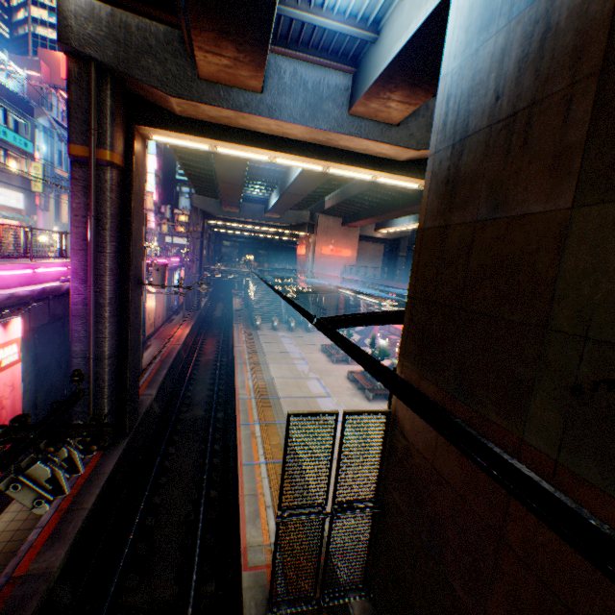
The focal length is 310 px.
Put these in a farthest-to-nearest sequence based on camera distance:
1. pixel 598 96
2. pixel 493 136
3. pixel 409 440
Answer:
pixel 409 440, pixel 493 136, pixel 598 96

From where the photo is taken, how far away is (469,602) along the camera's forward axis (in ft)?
15.6

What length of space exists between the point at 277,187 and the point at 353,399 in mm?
21919

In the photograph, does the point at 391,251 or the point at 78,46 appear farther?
the point at 391,251

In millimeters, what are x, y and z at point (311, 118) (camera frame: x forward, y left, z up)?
(11461, -161, 7038)

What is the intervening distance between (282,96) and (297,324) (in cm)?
3089

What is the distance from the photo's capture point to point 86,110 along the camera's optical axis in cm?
1023

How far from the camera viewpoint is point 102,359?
38.4 ft

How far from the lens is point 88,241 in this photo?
432 inches

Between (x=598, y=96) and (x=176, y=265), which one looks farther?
(x=176, y=265)

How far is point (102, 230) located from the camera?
36.1 ft

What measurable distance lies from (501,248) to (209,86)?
1087 centimetres

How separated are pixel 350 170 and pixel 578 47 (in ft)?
35.5

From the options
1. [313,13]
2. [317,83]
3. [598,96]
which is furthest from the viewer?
[317,83]

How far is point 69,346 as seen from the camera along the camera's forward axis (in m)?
13.2

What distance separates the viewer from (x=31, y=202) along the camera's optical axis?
27.1 m

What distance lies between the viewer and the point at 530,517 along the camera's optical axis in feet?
12.9

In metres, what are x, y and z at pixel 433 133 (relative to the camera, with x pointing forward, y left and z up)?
(6.42, -2.64, 3.64)

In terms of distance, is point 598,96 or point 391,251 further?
point 391,251

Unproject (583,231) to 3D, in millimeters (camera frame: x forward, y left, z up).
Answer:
(3551, -3190, 882)

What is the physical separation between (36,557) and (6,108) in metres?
31.4

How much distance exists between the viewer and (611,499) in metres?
3.14

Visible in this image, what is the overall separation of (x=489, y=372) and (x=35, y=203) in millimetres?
37030
